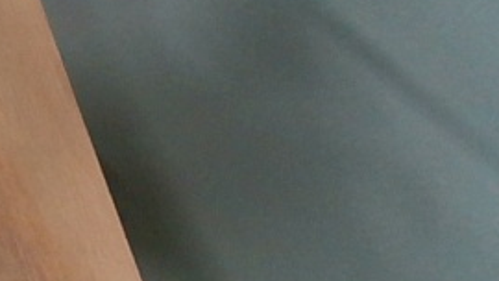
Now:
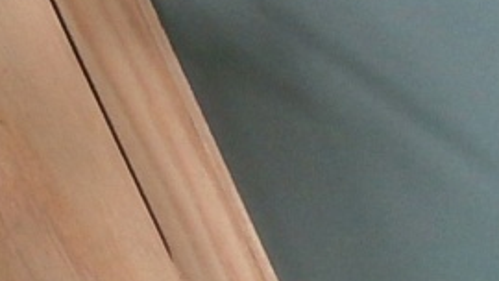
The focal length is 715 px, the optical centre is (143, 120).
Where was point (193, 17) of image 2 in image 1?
hidden
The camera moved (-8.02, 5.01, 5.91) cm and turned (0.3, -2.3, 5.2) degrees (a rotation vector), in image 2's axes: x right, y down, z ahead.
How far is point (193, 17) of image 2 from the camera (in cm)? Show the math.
Same point in image 1: hidden, so can't triangulate
Depth ≈ 40.1 cm
